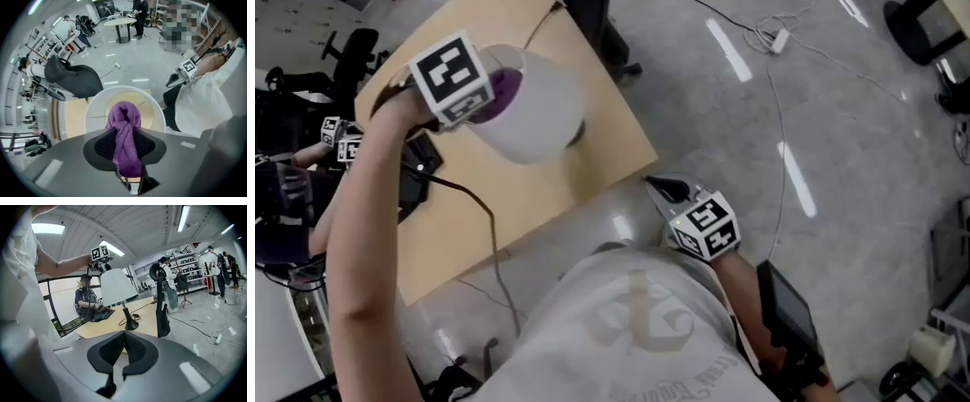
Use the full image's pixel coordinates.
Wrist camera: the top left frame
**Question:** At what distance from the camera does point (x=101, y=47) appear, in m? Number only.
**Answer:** 1.624

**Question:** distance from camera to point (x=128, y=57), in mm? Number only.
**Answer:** 1419

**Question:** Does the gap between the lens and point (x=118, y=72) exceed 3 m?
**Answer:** No.

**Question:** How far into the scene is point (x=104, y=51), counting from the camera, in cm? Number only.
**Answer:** 157.1

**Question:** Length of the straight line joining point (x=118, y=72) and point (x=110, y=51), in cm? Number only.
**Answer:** 93.1

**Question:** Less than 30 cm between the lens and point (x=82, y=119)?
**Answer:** No.

